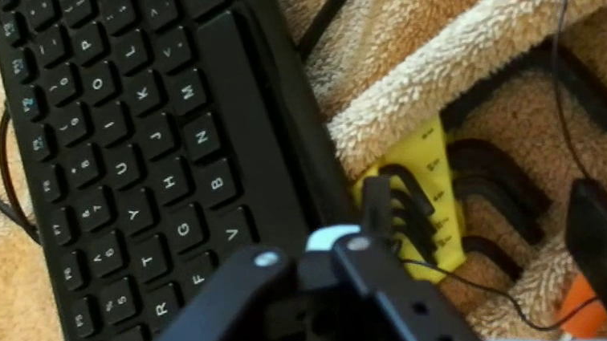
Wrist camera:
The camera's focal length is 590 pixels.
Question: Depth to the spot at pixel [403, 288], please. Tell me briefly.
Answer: About 10.0 cm from the camera.

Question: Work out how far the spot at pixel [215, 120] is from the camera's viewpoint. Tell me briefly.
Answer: Roughly 22.2 cm from the viewpoint.

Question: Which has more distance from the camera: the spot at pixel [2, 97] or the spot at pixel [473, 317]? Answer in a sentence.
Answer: My answer is the spot at pixel [2, 97].

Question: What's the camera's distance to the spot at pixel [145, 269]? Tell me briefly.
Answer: About 23.0 cm from the camera.

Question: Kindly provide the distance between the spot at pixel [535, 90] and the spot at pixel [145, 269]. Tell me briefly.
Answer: roughly 15.6 cm

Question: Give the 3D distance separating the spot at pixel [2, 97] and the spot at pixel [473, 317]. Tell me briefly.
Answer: Straight line: 26.3 cm.

